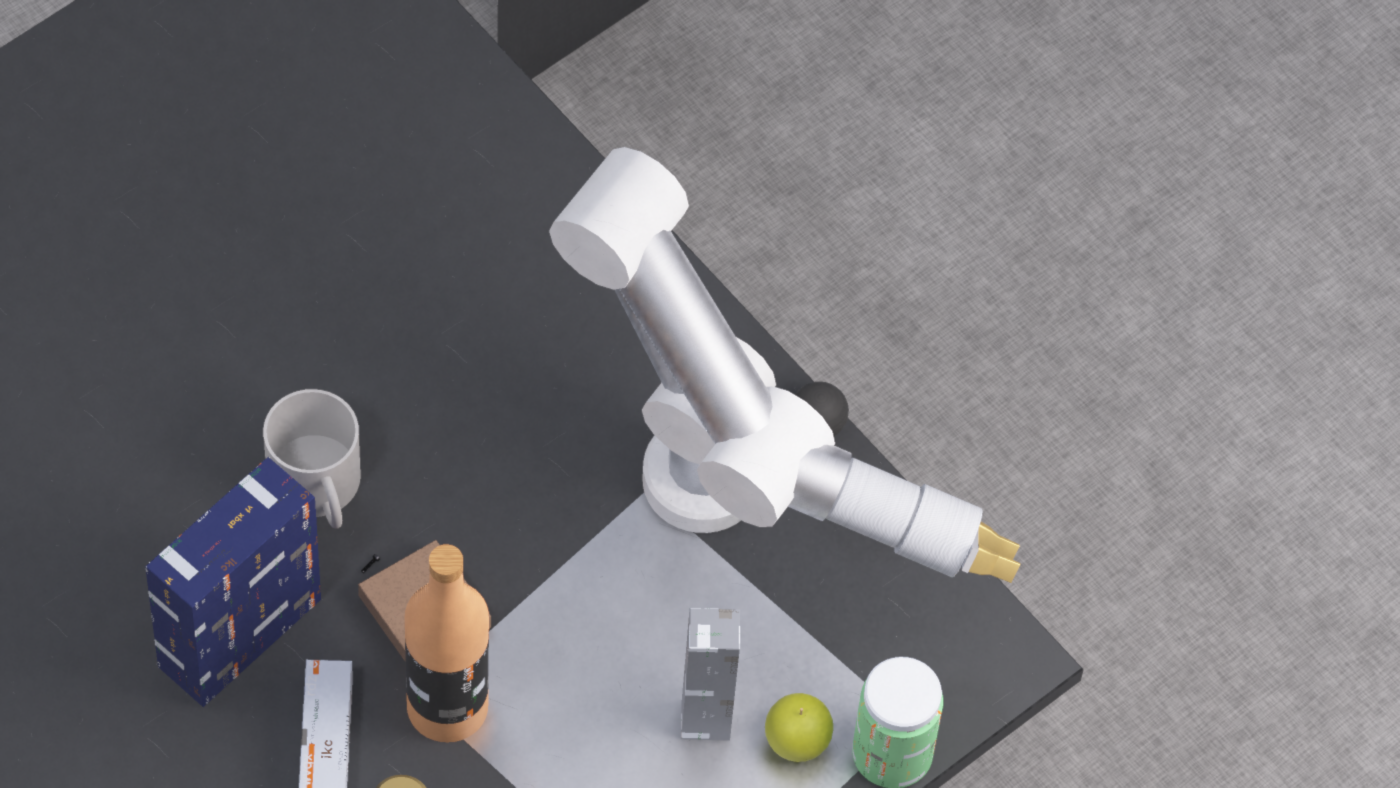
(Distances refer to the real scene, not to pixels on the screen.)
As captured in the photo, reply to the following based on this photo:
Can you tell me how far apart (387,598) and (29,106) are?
666 millimetres

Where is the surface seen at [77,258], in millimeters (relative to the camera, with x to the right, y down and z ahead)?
(-609, -132, 4888)

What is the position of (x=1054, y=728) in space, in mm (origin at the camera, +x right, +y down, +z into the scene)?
(386, 364, 5438)

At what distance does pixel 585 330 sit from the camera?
4.87 m

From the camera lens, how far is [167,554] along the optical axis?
4.50 metres

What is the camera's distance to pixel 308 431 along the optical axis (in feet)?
15.72

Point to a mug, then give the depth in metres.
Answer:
(316, 447), 4.793 metres

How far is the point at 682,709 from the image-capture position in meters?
4.65

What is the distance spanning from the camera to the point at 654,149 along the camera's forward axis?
5.77m

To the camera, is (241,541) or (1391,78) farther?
(1391,78)

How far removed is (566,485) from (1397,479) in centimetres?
122.2

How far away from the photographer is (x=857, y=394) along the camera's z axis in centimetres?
562.9

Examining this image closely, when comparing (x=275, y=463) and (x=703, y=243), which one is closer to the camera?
(x=275, y=463)

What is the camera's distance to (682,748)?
4.66 meters

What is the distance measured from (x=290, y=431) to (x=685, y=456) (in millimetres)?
397

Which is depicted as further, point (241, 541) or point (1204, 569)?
point (1204, 569)

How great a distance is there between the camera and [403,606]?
4691 mm

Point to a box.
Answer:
[234, 581]

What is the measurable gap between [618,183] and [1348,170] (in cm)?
158.3
